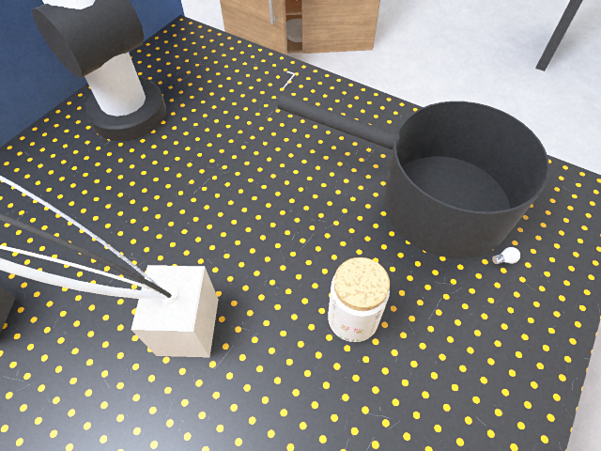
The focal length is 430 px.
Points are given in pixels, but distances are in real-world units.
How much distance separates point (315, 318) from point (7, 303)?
40.8cm

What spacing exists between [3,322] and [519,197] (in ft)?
2.39

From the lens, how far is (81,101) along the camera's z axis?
2.659 ft

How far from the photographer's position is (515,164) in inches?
25.13

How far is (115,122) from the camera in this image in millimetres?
727

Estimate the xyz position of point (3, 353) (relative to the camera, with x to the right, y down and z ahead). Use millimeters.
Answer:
(-376, 162, 549)

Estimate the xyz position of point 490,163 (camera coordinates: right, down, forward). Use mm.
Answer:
(299, -97, 682)

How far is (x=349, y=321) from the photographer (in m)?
0.49

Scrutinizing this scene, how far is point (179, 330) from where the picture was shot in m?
0.46

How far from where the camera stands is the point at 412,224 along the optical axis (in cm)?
59.6

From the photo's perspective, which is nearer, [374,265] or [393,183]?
[374,265]

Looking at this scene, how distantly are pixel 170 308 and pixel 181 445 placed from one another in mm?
158

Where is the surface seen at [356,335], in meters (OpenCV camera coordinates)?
(0.068, 0.134, 0.526)

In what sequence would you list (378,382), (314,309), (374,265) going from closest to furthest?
(374,265)
(378,382)
(314,309)

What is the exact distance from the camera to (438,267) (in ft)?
2.00

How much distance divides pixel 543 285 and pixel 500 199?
14.5 centimetres

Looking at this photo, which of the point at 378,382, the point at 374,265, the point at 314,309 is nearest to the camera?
the point at 374,265

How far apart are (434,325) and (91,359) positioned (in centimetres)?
43.7

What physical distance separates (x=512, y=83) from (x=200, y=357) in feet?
5.84

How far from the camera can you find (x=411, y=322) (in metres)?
0.56

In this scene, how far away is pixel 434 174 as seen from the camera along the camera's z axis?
69.7 centimetres
